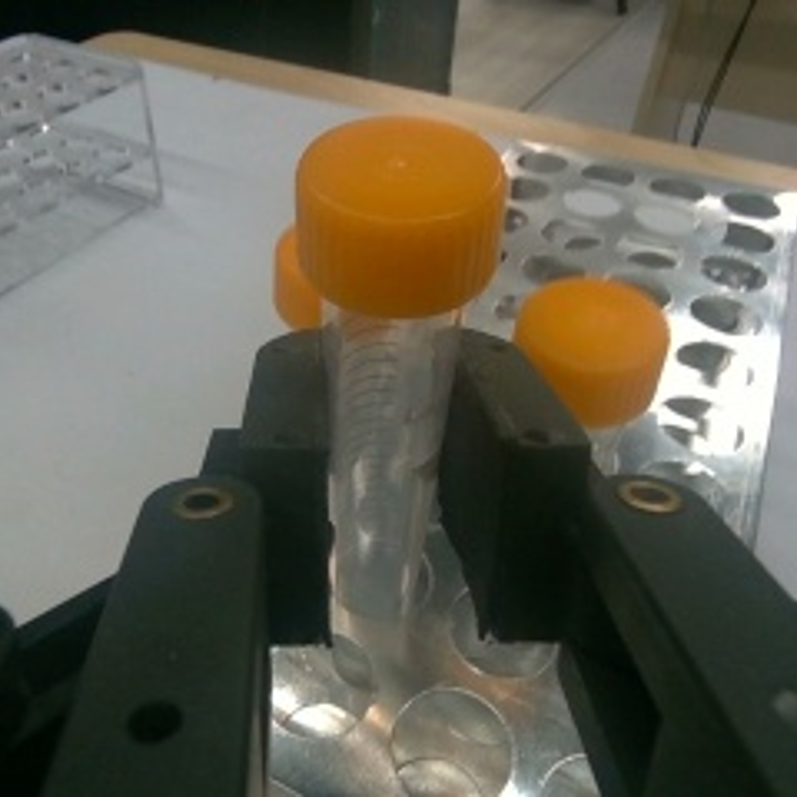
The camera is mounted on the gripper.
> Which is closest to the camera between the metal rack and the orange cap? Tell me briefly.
the orange cap
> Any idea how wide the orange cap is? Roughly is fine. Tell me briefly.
Something like 19 mm.
